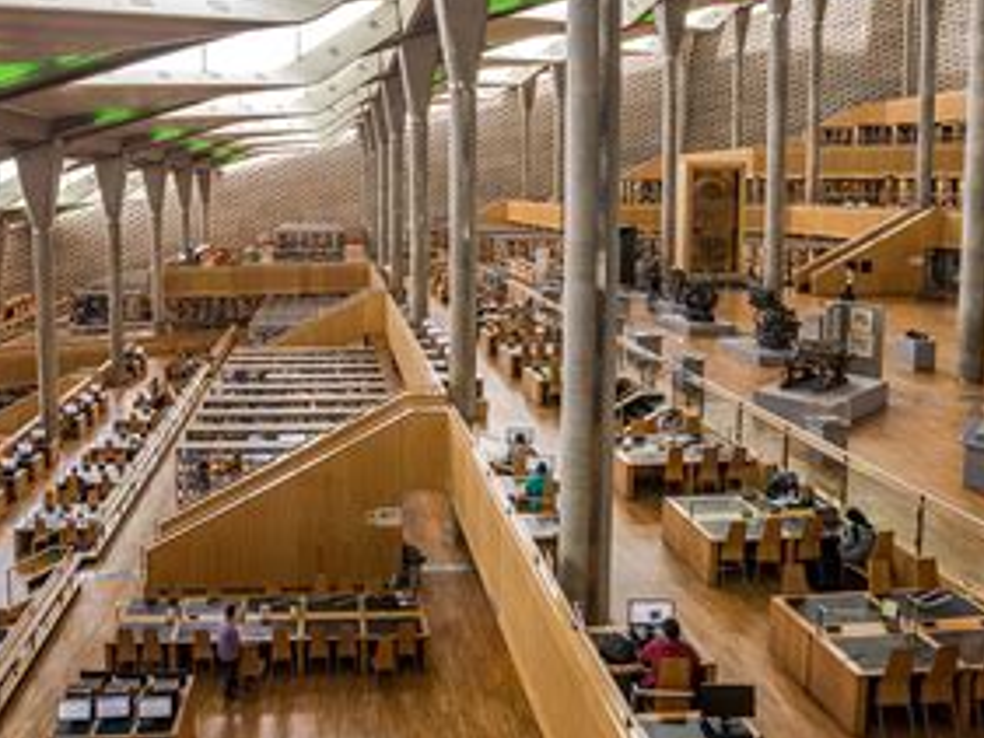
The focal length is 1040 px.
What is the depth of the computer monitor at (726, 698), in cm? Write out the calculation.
Edges: (695, 699), (756, 699)
Actual span ≈ 37.9 cm
Span in the image = 756 - 695 = 61 px
Distance = focal length · actual span / span in the image = 1040 · 37.9 / 61 = 646.2 cm
